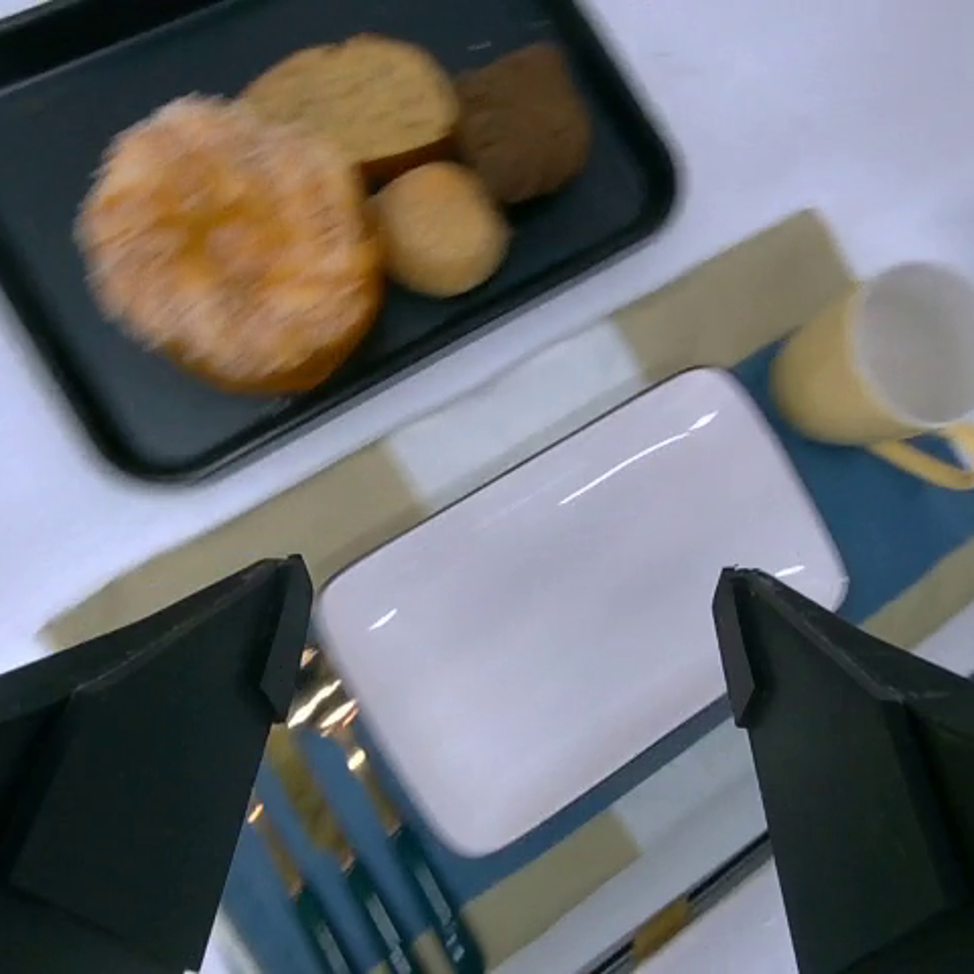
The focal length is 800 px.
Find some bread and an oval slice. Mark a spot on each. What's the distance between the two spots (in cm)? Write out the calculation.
Bread: pixel (439, 228), depth ≈ 39.4 cm
Oval slice: pixel (354, 98), depth ≈ 40.7 cm
Gap in the image plane ≈ 8.5 cm
Depth gap = 40.7 - 39.4 = 1.3 cm
Total distance = √(gap in the image plane² + depth gap²) = √(8.5² + 1.3²) = 8.6 cm
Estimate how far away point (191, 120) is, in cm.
33.4
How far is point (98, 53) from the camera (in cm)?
40.8
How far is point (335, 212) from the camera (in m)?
0.34
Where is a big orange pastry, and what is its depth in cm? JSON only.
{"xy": [226, 244], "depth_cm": 33.4}
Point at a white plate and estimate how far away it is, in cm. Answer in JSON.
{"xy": [581, 589], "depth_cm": 40.8}
